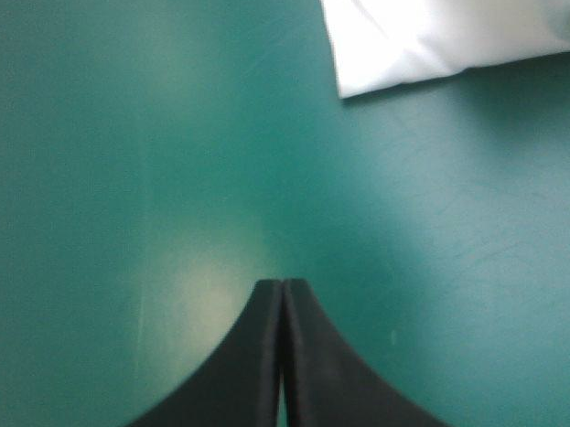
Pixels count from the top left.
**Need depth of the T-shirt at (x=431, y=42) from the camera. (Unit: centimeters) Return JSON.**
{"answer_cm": 29.1}

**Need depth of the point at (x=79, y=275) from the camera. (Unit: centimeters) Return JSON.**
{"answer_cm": 34.8}

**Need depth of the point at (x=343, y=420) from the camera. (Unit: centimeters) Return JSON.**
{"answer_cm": 6.2}

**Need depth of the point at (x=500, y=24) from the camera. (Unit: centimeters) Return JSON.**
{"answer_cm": 28.5}

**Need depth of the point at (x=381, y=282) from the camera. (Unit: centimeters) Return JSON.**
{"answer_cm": 29.4}

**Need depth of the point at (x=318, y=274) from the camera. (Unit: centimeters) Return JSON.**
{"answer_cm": 30.4}

